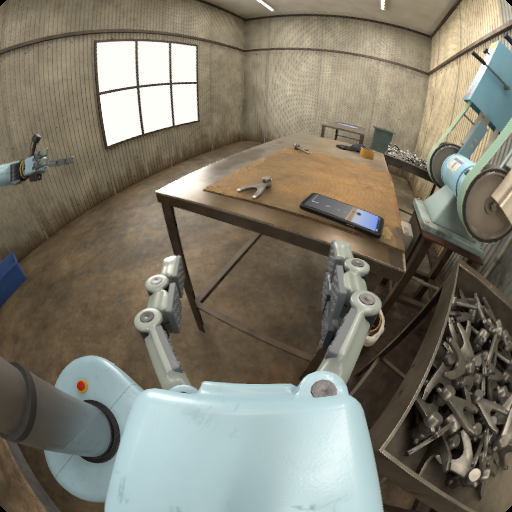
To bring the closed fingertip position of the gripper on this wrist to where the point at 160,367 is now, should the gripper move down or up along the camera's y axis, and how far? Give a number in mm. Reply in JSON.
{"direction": "down", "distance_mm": 36}

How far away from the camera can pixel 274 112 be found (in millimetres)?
3267

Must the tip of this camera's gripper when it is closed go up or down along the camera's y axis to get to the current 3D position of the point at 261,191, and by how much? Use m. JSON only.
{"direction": "up", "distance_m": 0.142}

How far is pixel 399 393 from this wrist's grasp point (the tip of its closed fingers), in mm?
246

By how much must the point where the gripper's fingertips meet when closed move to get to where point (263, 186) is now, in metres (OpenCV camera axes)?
(0.017, -0.158, 0.300)

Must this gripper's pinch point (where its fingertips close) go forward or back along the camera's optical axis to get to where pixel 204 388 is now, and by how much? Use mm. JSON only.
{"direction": "back", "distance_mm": 92}

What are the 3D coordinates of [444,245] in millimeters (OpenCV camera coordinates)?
(695, -39, 581)

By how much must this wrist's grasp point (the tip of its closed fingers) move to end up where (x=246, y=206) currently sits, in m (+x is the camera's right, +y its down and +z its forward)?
(-0.017, -0.106, 0.269)

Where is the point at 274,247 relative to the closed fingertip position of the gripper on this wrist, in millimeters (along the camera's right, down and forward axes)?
(118, -63, 1208)

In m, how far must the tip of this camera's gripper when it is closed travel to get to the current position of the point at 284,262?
1.120

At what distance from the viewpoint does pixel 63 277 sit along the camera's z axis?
1.065 meters

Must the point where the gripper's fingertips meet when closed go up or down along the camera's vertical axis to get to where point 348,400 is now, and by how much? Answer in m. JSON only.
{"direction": "down", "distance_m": 0.030}

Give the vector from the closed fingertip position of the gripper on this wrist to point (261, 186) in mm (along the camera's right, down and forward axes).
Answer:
(13, -158, 300)

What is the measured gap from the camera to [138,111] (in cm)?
177.8

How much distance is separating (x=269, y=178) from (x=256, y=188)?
39 millimetres

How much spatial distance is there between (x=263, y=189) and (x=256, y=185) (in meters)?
0.024

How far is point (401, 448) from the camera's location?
13.6 cm

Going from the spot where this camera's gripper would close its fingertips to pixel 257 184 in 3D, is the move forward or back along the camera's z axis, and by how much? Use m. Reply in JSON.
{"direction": "forward", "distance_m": 0.308}

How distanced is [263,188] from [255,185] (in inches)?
0.91

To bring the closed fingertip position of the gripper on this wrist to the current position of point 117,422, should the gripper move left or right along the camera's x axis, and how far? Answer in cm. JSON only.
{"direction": "left", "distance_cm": 37.2}
